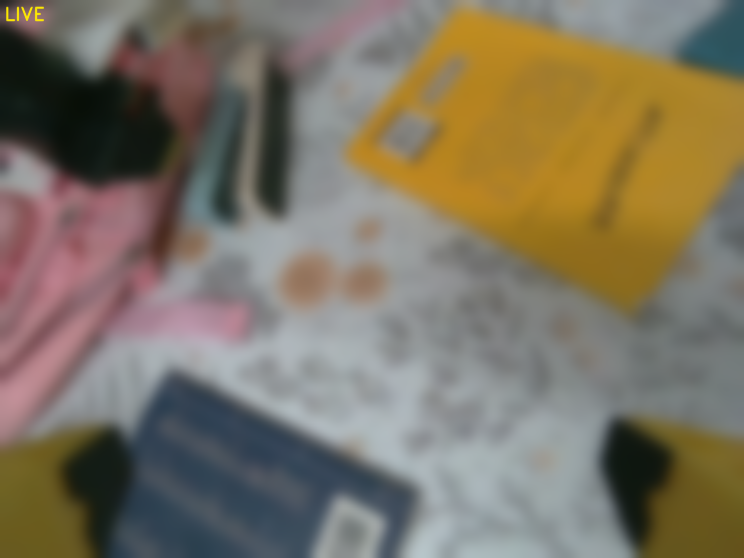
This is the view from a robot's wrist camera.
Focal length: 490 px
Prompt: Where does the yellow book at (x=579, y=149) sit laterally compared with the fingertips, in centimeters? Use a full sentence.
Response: Lining my fingers up with the yellow book at (x=579, y=149) takes a sideways move of 12.9 cm to the right.

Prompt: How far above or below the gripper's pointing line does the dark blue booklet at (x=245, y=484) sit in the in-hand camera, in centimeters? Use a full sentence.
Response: Aligning the fingers with the dark blue booklet at (x=245, y=484), as seen in the wrist camera, takes a vertical move of 15.9 cm down.

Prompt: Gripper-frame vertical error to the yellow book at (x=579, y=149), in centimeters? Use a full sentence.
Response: Relative to where the jaws point in the wrist view, the yellow book at (x=579, y=149) is 1.1 cm up.

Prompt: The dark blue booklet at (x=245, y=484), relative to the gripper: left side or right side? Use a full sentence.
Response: Relative to the end effector, the dark blue booklet at (x=245, y=484) falls on the left.

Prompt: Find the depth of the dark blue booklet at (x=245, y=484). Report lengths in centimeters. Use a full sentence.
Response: Along the camera's viewing axis, the dark blue booklet at (x=245, y=484) is 27.3 cm out.

